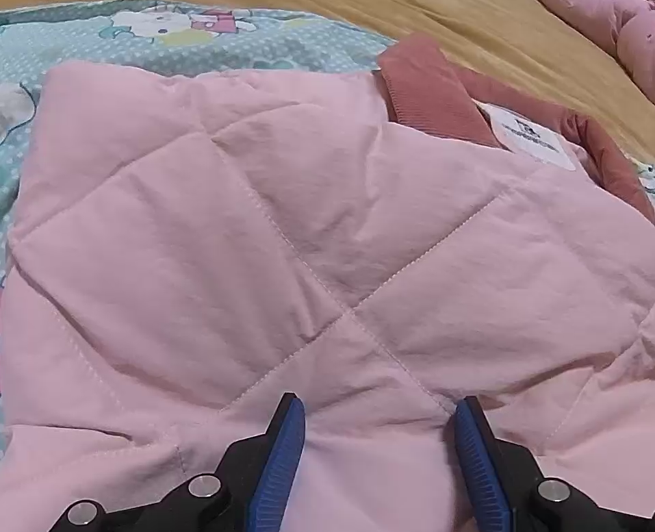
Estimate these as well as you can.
> Work out which of the spot at pixel x=599, y=184 and the spot at pixel x=180, y=363 is closer to the camera. Reply in plain English.
I'd say the spot at pixel x=180, y=363.
> Calculate the distance from the spot at pixel x=271, y=244 to the spot at pixel x=599, y=184. Reply in plain English.
approx 0.273 m
> What is the true 3D distance from the spot at pixel x=105, y=111 to the spot at pixel x=180, y=363? Reply in plain English.
I get 0.091 m.
